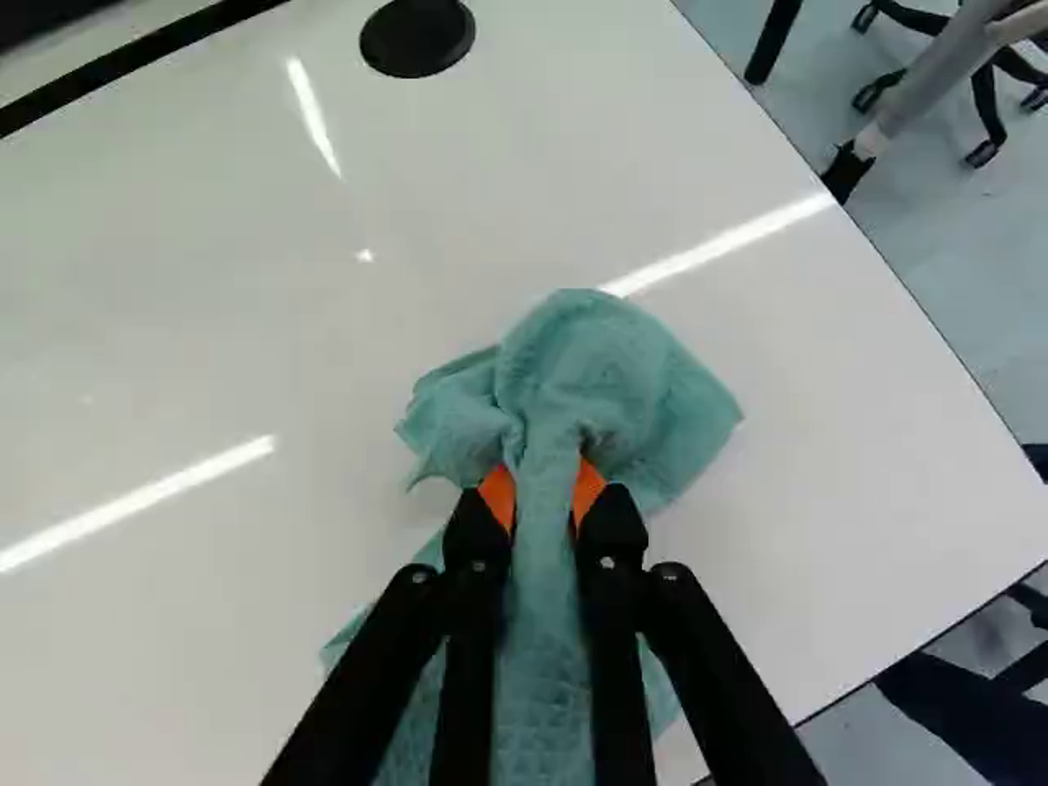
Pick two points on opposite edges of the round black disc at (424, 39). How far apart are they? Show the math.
True size ≈ 9.0 cm
Opposite edges: (359, 39), (474, 39)
Size in pixels = 474 - 359 = 115 px
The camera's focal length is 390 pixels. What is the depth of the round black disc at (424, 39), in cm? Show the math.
Depth = focal length × true size / size in pixels = 390 × 9.0 / 115 = 30.5 cm
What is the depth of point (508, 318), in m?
0.24
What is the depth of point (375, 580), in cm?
20.5
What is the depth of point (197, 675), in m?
0.20
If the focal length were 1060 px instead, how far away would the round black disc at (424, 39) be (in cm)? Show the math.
Depth = focal length × true size / size in pixels = 1060 × 9.0 / 115 = 83.0 cm
